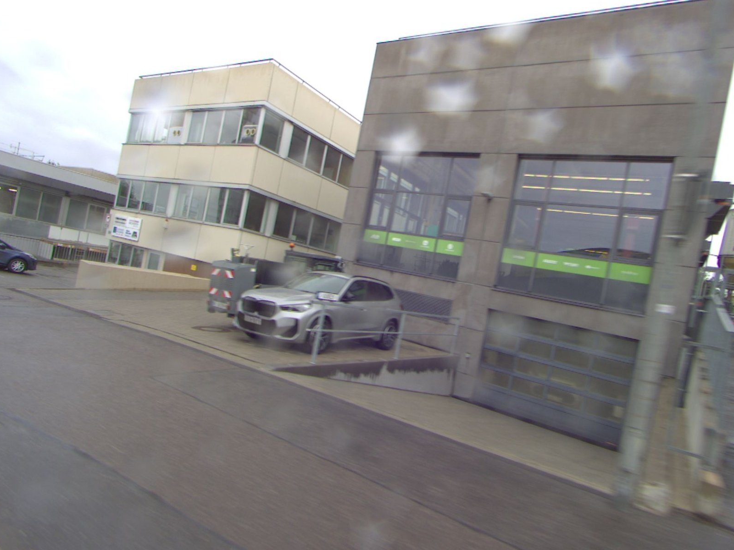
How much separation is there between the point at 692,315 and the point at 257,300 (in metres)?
9.51

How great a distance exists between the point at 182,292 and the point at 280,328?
959cm

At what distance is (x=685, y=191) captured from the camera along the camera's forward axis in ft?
11.4

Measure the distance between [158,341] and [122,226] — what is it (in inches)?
703

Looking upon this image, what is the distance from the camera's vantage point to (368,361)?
344 inches

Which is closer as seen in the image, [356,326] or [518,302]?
[356,326]

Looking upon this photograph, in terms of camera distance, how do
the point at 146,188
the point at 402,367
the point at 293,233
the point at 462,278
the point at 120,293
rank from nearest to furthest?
1. the point at 402,367
2. the point at 462,278
3. the point at 120,293
4. the point at 293,233
5. the point at 146,188

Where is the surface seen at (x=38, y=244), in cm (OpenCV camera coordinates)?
(-2234, -198, 3232)

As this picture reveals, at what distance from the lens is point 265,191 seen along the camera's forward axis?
743 inches

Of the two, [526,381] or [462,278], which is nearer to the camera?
[526,381]

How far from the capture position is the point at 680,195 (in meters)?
3.48

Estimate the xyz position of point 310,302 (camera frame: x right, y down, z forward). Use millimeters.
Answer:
(-1049, 507, 8602)

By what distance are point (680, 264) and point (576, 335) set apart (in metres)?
7.95

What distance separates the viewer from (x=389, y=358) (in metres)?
9.58

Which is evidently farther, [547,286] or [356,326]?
[547,286]

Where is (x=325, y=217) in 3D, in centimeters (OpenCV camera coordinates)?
(-198, -265, 2193)

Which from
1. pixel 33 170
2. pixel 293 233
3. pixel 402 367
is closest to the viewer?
pixel 402 367

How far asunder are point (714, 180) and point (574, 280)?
27.3 ft

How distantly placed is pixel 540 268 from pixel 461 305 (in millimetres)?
2300

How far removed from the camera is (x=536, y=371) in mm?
11313

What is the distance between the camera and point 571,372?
35.4 ft

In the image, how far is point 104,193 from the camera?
1269 inches

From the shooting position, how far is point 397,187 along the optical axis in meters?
14.4
